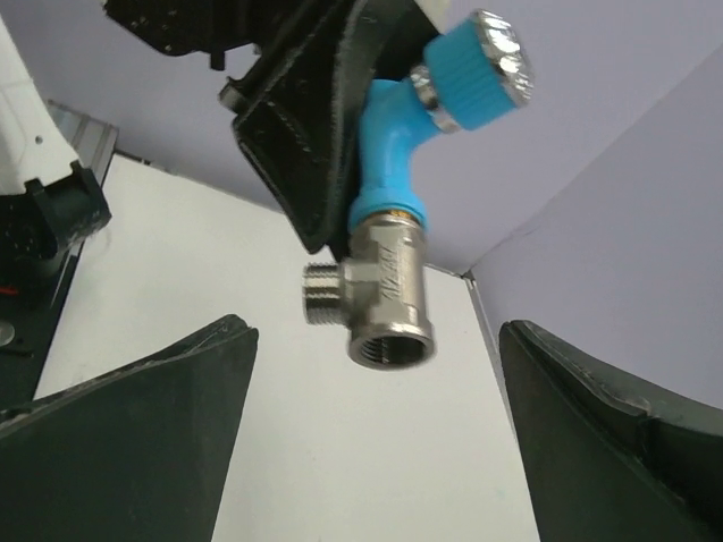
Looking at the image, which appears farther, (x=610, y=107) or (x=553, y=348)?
(x=610, y=107)

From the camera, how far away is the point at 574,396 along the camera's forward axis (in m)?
0.090

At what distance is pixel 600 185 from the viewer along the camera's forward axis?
865mm

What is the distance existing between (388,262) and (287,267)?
64.2 cm

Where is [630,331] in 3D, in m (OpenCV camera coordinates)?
(0.422, 0.095, 0.745)

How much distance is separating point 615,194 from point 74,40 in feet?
2.798

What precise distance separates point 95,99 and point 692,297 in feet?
2.945

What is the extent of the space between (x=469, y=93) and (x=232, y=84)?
12.1cm

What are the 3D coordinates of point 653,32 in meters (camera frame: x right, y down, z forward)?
(0.446, -0.366, 0.719)

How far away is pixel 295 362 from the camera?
0.673 meters

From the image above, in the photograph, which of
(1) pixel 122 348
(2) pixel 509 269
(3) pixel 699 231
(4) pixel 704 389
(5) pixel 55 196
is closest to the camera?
(5) pixel 55 196

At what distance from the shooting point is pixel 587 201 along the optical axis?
0.882 metres

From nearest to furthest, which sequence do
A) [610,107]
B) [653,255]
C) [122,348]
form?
[122,348], [653,255], [610,107]

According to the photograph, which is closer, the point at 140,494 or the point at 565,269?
the point at 140,494

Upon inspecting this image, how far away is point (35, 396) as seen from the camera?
48.3cm

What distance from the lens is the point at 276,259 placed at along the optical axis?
772 millimetres

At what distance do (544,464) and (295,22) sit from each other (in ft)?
0.670

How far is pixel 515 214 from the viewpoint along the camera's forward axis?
3.263ft

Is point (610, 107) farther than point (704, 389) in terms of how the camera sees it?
Yes

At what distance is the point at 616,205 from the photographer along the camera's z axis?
0.826 meters

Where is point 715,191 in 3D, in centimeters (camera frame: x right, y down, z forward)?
(51.8, -11.7, 68.5)

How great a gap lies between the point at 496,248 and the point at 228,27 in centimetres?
84.7

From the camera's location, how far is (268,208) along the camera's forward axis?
0.875 metres
